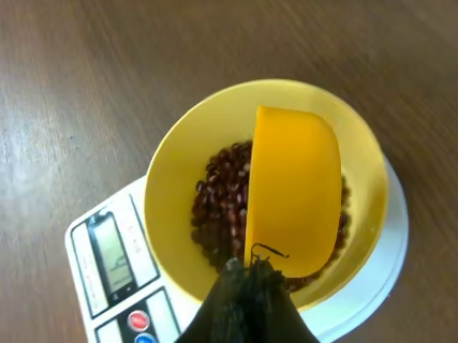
Prompt: Check the length of the scoop. Roughly is fine.
Response: 6 cm

Prompt: Say which is more distant from the camera: the bowl or the scoop.
Response: the bowl

